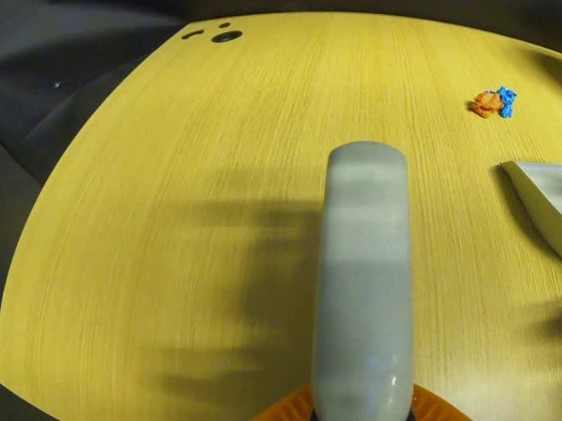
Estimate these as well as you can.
The small broom at (363, 275) sits 0.11 m from the camera.
The point at (431, 329) lies at roughly 0.18 m from the camera.
The scene depth at the point at (529, 341) is 0.16 m.
The range from the camera to the point at (219, 223) is 0.24 m.
From where the picture was taken, the point at (293, 179) is about 0.26 m away.
